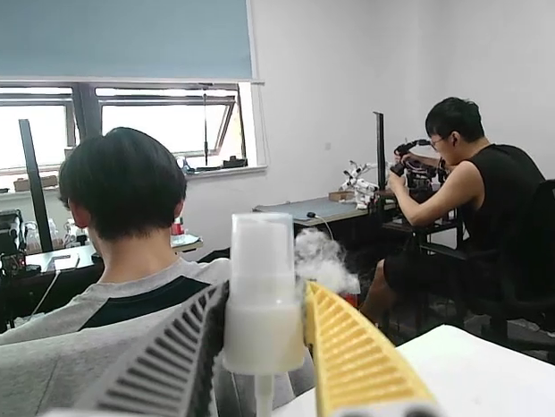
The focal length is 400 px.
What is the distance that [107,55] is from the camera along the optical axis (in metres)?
1.930

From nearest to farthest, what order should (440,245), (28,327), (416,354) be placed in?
(28,327) → (416,354) → (440,245)

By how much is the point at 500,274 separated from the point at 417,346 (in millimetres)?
1101

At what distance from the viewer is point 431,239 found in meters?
2.063

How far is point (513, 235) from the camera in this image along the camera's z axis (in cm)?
154.6

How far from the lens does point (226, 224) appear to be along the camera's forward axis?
235.8 cm

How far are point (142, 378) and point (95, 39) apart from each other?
2.160 metres

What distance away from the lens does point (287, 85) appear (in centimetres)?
250.9

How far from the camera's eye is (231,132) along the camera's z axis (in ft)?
7.999

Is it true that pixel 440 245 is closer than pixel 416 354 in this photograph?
No

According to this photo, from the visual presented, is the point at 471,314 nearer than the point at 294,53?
Yes

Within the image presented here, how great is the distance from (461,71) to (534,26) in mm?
500

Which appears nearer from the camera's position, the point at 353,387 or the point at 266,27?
the point at 353,387

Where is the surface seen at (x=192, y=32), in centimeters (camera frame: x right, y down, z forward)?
(-44.9, -92.7, 213.5)

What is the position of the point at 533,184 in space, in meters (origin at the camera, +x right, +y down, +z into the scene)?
(0.942, -0.087, 1.500)

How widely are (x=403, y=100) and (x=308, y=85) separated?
850mm

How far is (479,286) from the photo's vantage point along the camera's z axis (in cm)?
168.7

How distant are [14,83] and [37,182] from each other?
798mm

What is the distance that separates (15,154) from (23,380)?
1747mm

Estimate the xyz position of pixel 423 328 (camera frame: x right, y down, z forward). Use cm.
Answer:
(70.6, 58.2, 196.7)

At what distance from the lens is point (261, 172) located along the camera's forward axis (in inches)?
96.69

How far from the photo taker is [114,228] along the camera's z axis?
2.036 ft

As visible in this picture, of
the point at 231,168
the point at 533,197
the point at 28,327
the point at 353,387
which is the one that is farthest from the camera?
the point at 231,168
